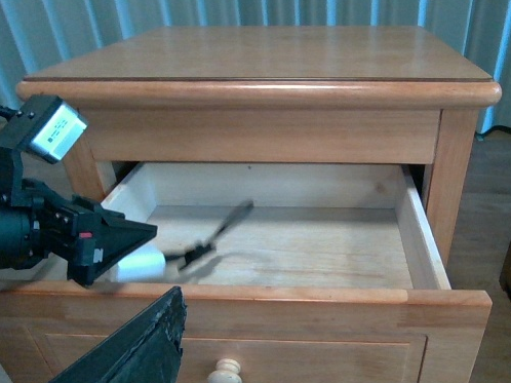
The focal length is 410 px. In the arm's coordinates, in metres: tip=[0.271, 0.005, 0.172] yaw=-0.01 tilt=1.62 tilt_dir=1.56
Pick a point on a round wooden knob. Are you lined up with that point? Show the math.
Round wooden knob: pixel (226, 375)
Spot straight below the gripper: below the image
Gap right in the image ≈ -0.074 m
Gap up in the image ≈ 0.125 m
Image right, in the arm's axes = (cos(yaw), sin(yaw)) = (cos(-0.01), sin(-0.01)) = (1.000, -0.010)
Image up, in the arm's axes = (-sin(yaw), cos(yaw)) = (0.010, 1.000)
Move = gap right * image right + gap up * image up = -0.074 * (1.000, -0.010) + 0.125 * (0.010, 1.000) = (-0.073, 0.126) m
Goal = tip + move = (0.271, 0.005) + (-0.073, 0.126) = (0.198, 0.131) m
Length of the move = sqrt((-0.073)^2 + 0.126^2) = 0.146 m
Lined up (within 0.02 m)? 0.146 >= 0.02, so no
